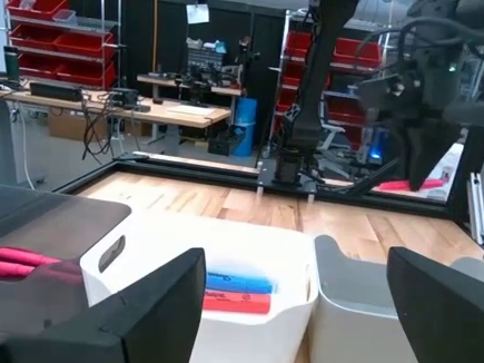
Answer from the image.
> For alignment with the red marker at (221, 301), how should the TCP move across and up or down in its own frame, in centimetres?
Left: 6.0 centimetres, then down: 17.1 centimetres.
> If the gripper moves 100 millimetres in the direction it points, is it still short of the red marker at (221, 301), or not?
Yes.
